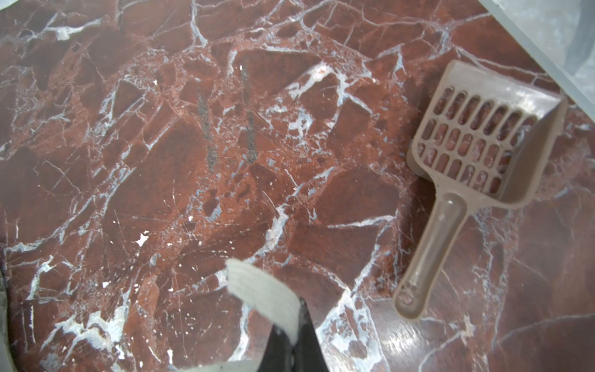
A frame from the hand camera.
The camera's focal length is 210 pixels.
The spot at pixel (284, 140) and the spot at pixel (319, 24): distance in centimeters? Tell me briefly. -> Roughly 13.3 centimeters in a straight line.
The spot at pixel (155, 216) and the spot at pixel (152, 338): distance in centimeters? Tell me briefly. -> Roughly 10.1 centimeters in a straight line.
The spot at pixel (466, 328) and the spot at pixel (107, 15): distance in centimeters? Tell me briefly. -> Roughly 50.1 centimeters in a straight line.
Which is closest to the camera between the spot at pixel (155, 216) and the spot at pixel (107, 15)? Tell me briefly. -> Looks like the spot at pixel (155, 216).
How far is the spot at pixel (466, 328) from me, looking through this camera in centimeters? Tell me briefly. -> The camera is 15.8 centimeters from the spot at pixel (466, 328).
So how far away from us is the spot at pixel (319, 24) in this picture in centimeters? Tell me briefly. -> Estimated at 23.2 centimeters.
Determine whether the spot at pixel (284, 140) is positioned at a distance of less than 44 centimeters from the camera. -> yes
